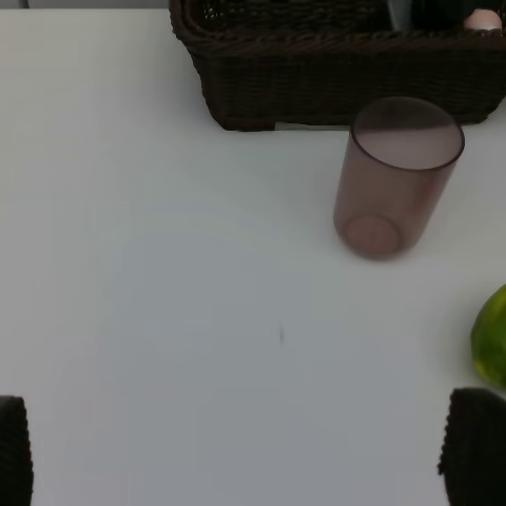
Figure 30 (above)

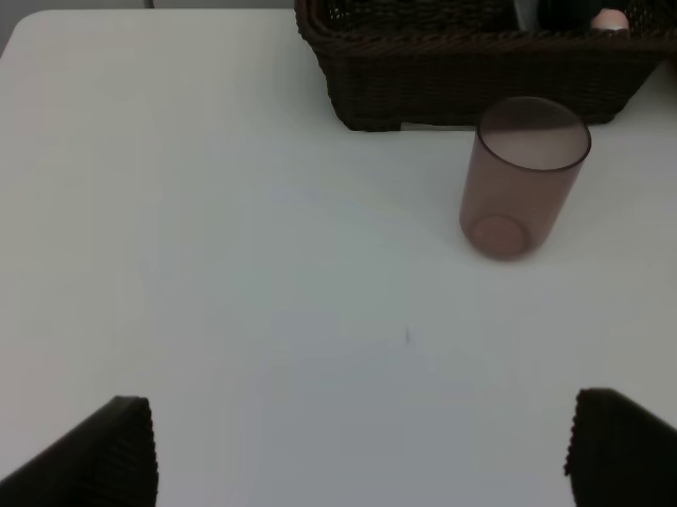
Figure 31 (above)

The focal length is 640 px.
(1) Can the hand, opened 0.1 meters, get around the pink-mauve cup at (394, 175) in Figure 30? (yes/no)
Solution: yes
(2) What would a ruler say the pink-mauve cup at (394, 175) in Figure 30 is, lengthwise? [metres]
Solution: Approximately 0.108 meters.
